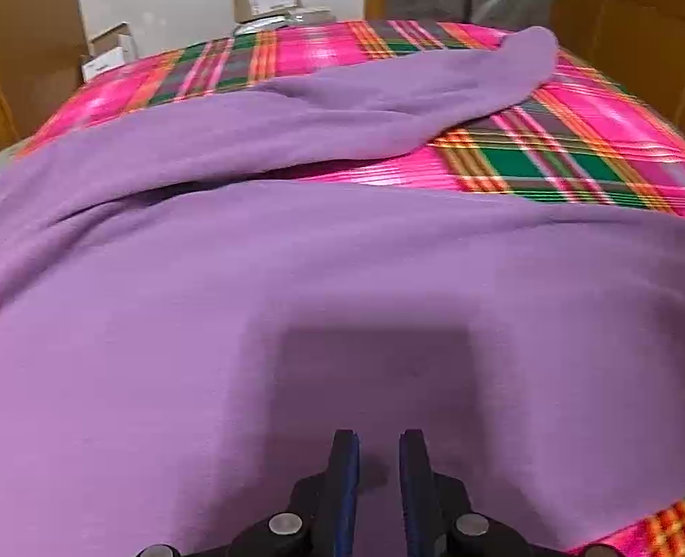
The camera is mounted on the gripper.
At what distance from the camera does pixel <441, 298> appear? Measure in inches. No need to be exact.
7 in
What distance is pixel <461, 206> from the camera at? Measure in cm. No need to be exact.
21 cm
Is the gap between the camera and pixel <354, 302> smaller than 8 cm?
no
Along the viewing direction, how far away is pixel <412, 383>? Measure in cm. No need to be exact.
15 cm
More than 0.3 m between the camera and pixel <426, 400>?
no
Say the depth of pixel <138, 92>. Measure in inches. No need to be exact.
17 in
